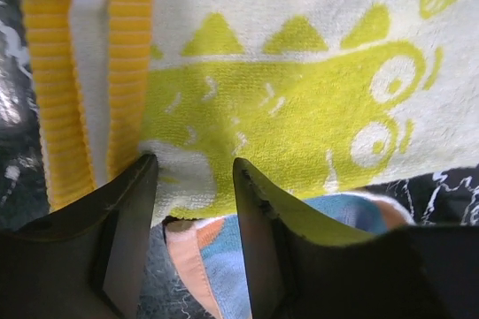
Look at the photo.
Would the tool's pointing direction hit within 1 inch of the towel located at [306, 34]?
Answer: Nope
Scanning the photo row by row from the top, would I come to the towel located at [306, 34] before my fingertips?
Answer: Yep
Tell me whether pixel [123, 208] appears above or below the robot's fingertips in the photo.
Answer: Below
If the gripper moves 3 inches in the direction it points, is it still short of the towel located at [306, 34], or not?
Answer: Nope
